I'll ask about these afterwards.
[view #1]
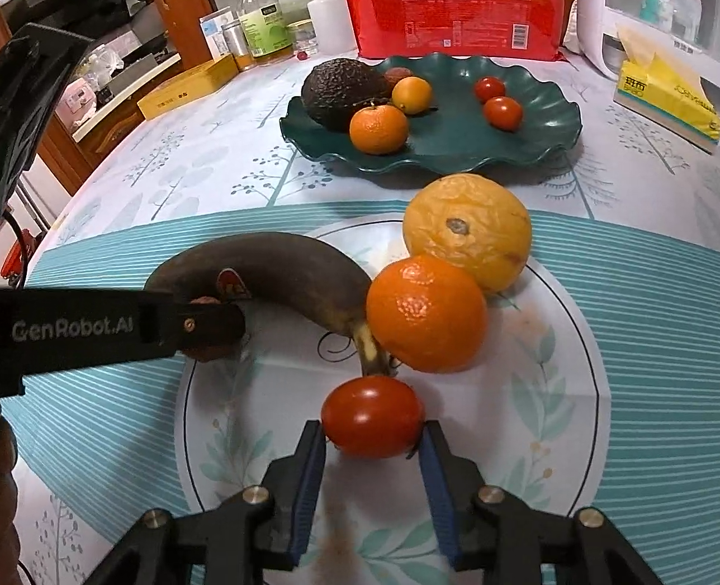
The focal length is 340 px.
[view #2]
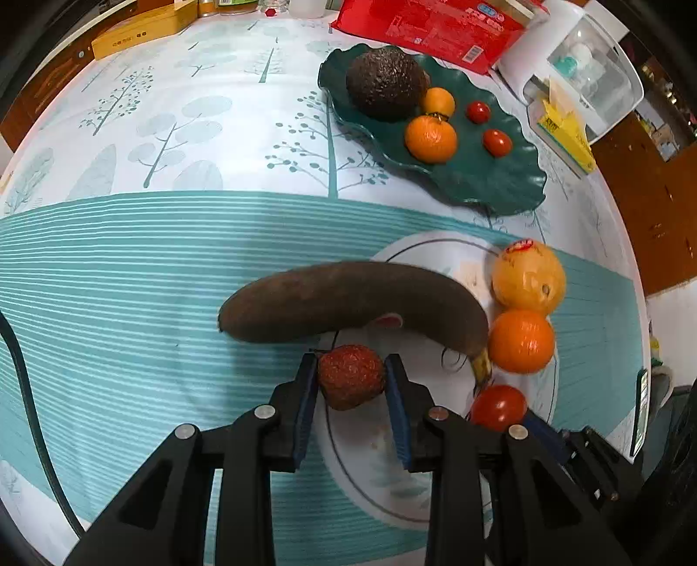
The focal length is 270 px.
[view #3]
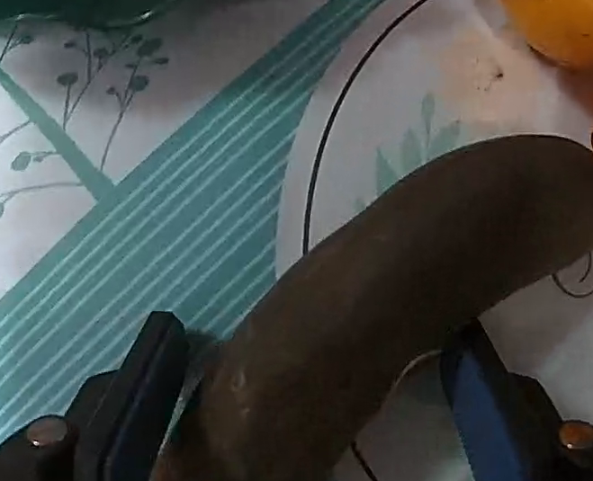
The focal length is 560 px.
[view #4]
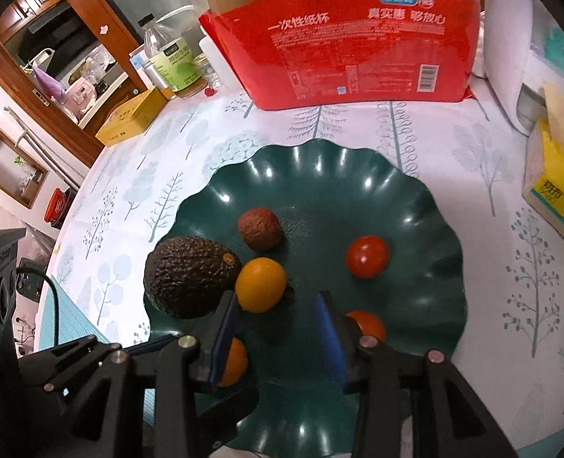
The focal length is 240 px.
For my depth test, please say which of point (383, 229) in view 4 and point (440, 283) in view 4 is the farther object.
Point (383, 229) in view 4.
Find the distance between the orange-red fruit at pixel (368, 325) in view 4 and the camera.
~11.8 centimetres.
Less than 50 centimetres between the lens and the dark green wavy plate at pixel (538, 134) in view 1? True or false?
True.
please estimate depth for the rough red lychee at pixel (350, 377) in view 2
~10.4 centimetres.
